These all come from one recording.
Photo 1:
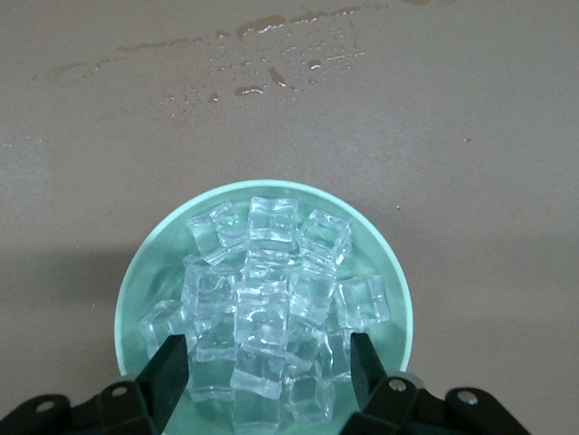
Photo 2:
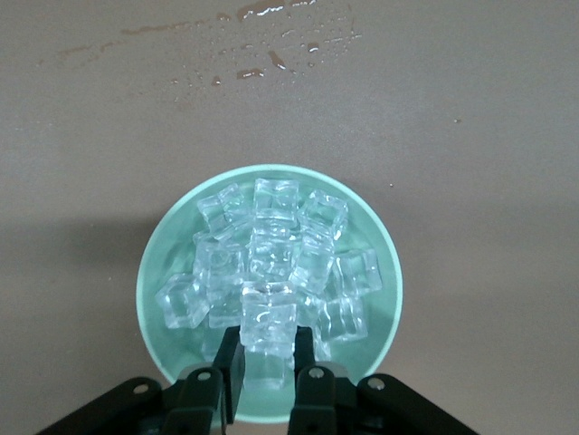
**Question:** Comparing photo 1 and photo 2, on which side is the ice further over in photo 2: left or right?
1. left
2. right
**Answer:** 1

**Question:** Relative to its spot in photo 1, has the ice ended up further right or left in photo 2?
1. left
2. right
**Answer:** 1

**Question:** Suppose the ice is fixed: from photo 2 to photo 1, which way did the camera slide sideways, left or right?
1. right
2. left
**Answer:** 2

